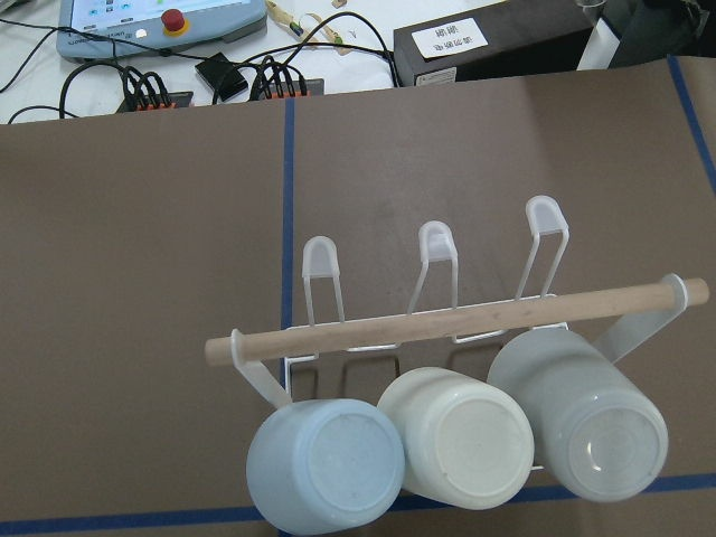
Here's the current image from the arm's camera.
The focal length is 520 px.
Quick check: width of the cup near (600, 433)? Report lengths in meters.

It measures about 0.060 meters.

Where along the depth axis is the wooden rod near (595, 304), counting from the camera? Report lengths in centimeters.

Close to 25.5 centimeters.

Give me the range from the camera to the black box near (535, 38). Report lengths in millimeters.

613 millimeters, roughly.

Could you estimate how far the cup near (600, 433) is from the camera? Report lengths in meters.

It's 0.239 meters away.

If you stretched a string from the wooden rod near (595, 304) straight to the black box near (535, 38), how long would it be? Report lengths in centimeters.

Estimated: 47.0 centimeters.

